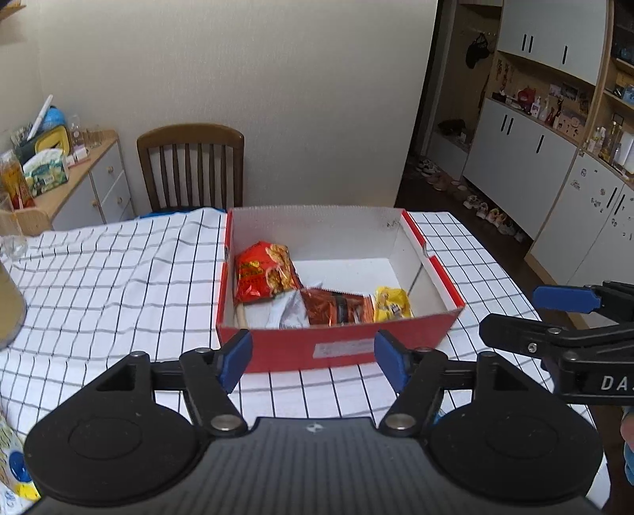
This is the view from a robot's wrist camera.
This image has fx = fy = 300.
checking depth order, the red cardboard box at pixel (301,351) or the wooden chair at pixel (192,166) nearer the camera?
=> That would be the red cardboard box.
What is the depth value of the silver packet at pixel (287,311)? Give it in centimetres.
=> Roughly 38.6 cm from the viewpoint.
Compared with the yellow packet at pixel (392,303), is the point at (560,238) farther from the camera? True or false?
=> True.
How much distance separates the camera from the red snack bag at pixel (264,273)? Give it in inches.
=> Roughly 16.1 in.
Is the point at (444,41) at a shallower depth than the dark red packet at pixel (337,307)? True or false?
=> False.
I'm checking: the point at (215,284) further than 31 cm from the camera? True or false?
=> True.
